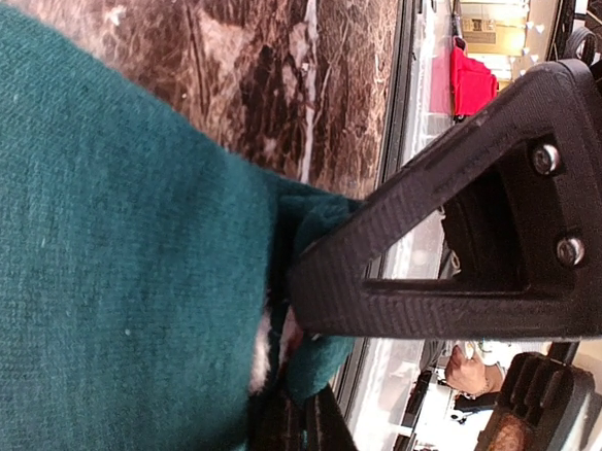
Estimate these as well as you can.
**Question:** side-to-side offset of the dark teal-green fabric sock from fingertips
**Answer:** 2.5cm to the left

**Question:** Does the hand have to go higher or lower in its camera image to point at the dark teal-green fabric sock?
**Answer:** up

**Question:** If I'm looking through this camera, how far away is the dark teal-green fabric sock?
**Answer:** around 4.7cm

